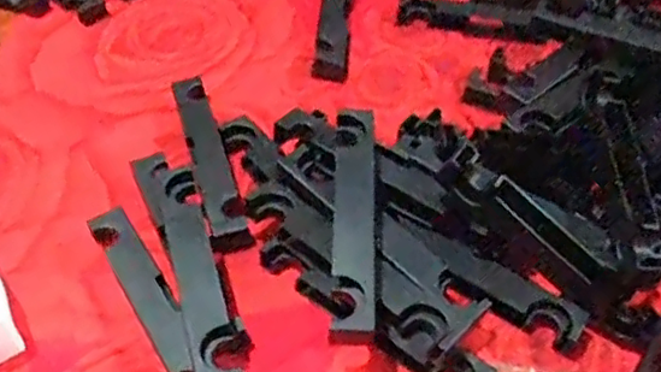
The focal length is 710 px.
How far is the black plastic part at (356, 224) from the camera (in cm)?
50.4
